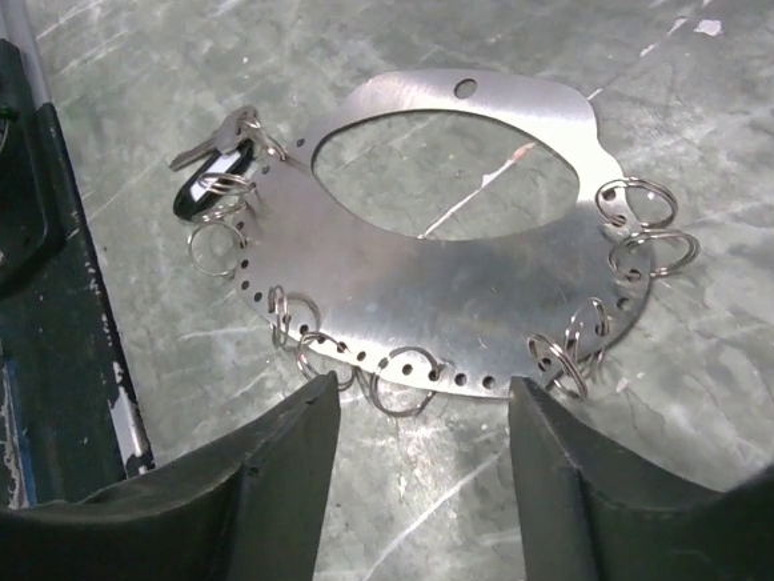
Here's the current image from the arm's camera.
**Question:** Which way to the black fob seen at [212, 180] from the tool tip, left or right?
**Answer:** left

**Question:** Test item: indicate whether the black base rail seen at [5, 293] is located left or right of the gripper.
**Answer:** left

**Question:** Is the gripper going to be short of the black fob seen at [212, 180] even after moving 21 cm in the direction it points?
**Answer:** no

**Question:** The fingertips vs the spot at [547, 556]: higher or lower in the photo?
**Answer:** higher

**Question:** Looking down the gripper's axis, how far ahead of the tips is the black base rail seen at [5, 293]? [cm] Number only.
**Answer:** 11.9

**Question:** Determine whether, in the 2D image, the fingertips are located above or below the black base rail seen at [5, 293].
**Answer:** below

